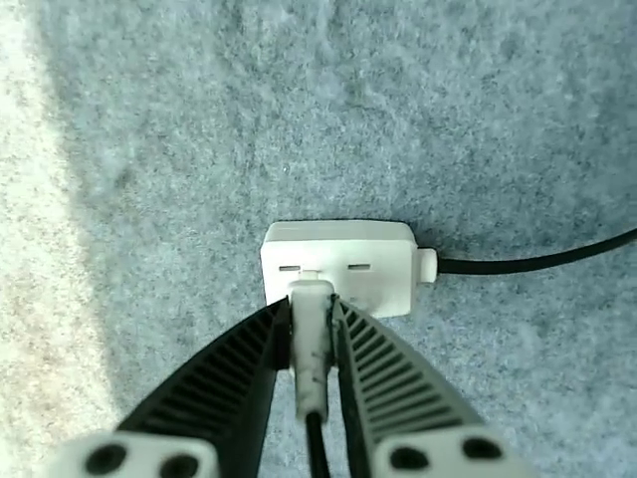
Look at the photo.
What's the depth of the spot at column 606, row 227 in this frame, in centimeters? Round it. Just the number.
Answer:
15
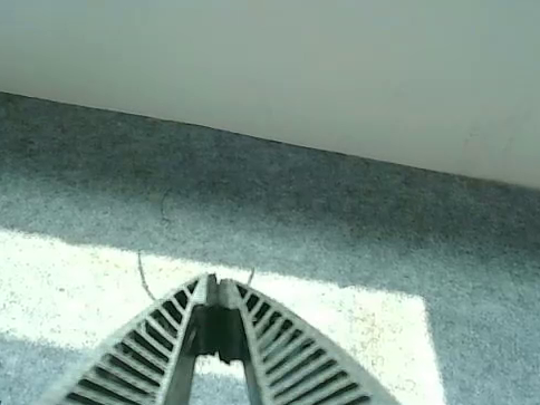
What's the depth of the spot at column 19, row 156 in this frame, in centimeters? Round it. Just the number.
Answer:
43
